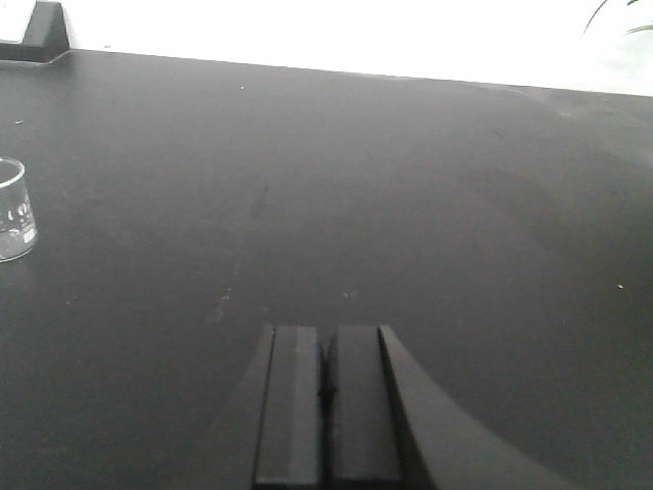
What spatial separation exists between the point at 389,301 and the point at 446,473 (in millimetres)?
275

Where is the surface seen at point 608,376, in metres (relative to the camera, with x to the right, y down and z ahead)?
(0.165, 0.087, 0.299)

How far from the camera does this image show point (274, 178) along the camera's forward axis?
469mm

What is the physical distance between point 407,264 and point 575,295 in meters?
0.120

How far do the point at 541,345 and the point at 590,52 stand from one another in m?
0.668

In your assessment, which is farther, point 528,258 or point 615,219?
point 615,219

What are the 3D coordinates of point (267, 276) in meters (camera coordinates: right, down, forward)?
(-0.042, 0.033, 0.348)

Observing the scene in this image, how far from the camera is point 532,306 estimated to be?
0.348 metres

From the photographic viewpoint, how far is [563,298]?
14.11 inches

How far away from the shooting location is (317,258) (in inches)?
14.60

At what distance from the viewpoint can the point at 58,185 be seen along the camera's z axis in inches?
16.89

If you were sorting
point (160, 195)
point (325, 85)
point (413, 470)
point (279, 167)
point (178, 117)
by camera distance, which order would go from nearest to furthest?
point (413, 470), point (160, 195), point (279, 167), point (178, 117), point (325, 85)

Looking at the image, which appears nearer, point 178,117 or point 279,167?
point 279,167

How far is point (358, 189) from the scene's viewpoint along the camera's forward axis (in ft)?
1.527

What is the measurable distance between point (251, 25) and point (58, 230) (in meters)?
0.511

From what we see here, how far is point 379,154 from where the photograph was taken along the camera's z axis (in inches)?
21.15

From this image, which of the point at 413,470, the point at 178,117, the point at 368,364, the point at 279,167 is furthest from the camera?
the point at 178,117

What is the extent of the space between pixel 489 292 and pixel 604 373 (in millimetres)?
85

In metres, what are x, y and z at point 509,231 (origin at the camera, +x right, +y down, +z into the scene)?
(0.154, 0.002, 0.430)

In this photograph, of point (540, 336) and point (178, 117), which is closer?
point (540, 336)

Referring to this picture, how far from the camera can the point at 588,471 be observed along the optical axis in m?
0.245

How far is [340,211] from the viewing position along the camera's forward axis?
1.410 ft

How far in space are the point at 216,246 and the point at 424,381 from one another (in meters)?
0.297
